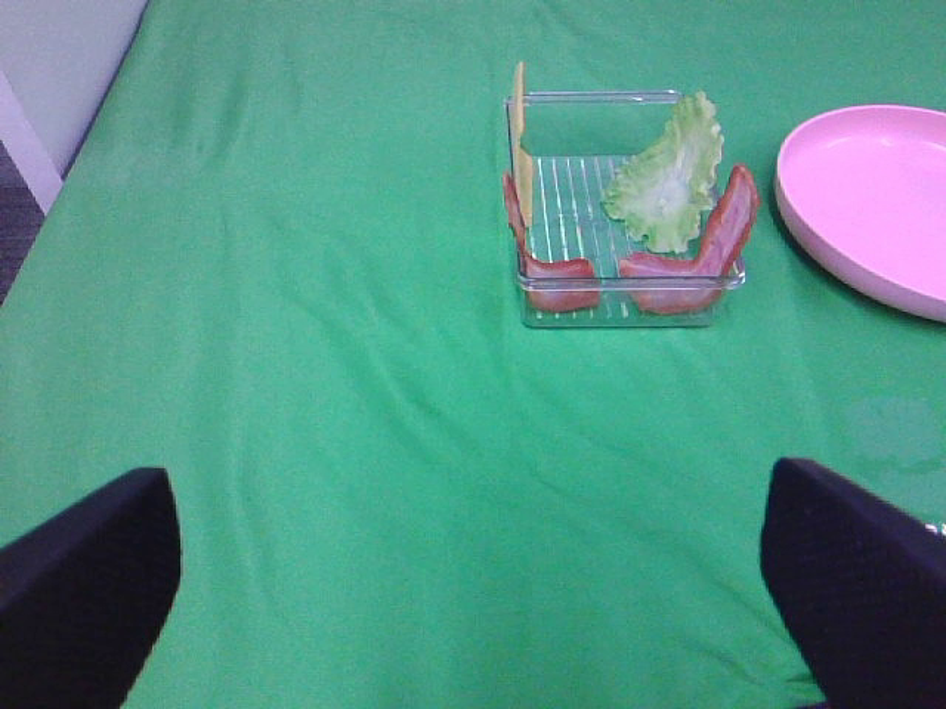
Would the lettuce at x=658, y=192 remain out ahead of the end effector after it moves 11 inches forward? Answer: Yes
Compared with the jaws, is the lettuce at x=658, y=192 on the left or the right? Answer: Right
